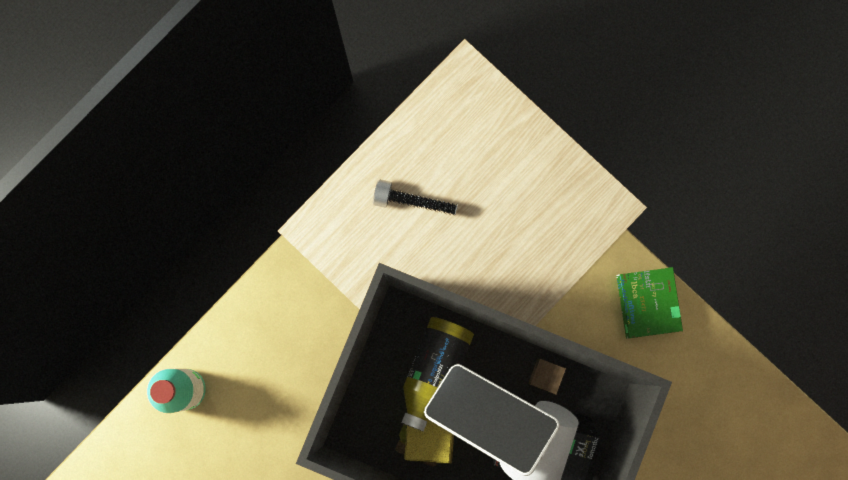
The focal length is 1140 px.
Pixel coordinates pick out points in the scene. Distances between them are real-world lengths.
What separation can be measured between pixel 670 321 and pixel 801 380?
1.036 metres

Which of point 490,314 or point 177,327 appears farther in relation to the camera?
point 177,327

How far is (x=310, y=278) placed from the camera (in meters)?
1.596

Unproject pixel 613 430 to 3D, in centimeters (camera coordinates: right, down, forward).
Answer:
(25.9, 26.0, 155.2)

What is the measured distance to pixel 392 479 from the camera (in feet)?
4.954

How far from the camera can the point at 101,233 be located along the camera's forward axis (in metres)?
1.913

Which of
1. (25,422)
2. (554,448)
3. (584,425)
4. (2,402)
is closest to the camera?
(554,448)

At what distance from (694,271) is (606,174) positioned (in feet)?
3.114

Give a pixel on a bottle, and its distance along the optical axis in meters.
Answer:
(433, 366), 1.431 meters

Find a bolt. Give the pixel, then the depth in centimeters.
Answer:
(389,194), 157.9 centimeters

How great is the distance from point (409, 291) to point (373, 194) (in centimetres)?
15.8

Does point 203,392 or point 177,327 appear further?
point 177,327

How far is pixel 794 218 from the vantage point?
8.187 ft

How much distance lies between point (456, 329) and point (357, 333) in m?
0.142

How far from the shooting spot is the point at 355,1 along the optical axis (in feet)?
8.373

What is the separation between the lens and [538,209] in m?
1.604

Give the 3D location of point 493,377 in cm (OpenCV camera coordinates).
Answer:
(9.6, 19.1, 157.6)

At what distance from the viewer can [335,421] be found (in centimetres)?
157.0

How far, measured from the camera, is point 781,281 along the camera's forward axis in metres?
2.481
